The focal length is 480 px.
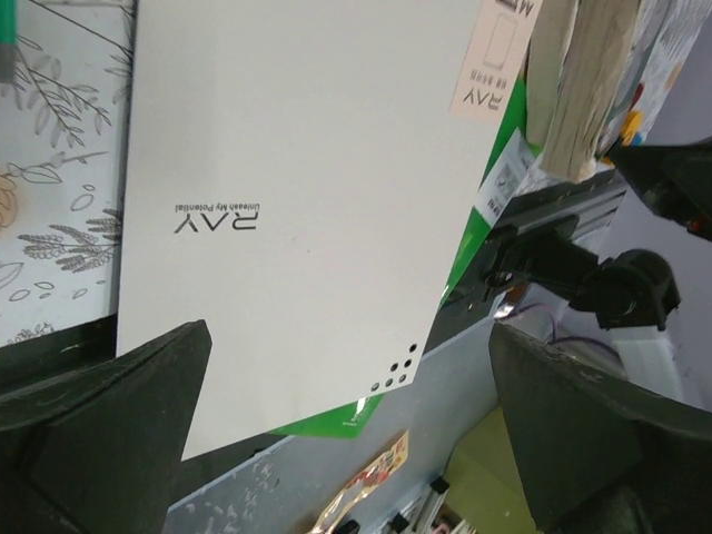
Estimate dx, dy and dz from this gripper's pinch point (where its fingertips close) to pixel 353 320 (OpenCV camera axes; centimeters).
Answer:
(0.1, 1.5, 16.4)

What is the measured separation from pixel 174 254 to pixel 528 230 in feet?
1.38

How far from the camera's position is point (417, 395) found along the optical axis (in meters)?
0.54

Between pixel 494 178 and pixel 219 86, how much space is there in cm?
26.0

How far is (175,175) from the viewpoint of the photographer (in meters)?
0.19

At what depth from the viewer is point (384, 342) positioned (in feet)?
1.14

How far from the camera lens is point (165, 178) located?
19.0 cm

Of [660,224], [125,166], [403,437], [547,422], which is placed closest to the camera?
[547,422]

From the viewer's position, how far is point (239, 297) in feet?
0.80

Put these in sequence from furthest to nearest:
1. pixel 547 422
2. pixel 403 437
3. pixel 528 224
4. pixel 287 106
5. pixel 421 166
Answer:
1. pixel 403 437
2. pixel 528 224
3. pixel 421 166
4. pixel 287 106
5. pixel 547 422

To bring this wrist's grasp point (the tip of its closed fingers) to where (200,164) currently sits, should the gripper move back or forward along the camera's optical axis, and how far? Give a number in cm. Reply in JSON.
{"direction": "forward", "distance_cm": 4.8}

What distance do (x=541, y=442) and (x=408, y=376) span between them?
29.1 cm

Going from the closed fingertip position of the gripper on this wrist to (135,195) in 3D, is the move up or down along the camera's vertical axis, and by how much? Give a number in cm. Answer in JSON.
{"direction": "up", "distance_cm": 4.8}

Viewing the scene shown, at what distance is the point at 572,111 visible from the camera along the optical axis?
0.35 metres

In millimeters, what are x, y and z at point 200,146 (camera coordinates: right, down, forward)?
(-63, -49, 194)

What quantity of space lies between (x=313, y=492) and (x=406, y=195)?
32.8cm

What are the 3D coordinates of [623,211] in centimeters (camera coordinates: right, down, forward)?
(44.2, -9.1, 78.9)

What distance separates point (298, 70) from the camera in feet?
0.67

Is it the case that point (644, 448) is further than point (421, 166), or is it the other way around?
point (421, 166)

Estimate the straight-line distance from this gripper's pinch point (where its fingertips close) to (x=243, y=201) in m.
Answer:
0.10

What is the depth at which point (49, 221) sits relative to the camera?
0.567 feet

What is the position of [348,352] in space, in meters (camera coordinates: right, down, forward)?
(-0.005, 0.058, 0.326)

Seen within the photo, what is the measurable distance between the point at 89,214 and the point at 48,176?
21 mm

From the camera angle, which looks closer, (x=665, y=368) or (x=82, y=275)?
(x=82, y=275)

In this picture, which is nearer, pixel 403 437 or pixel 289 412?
pixel 289 412

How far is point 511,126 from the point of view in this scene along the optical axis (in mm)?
374

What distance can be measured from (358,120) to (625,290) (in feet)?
1.19
